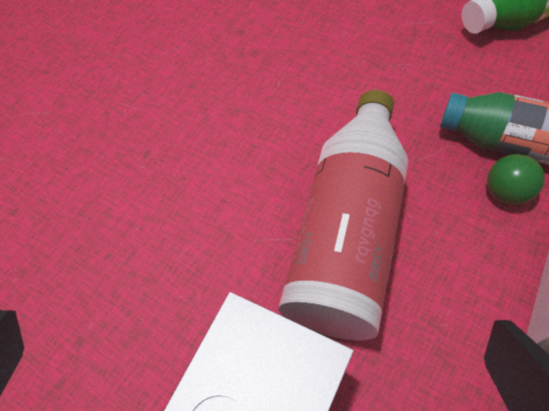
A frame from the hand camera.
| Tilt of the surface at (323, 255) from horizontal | 19 deg |
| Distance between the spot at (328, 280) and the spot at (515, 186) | 6.9 inches |
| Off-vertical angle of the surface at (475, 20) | 0 deg |
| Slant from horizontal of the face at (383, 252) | 54 deg |
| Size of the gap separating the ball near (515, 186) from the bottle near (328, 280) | 2.6 inches |
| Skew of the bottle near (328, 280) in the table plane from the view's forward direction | 19 deg |
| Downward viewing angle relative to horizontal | 60 deg |
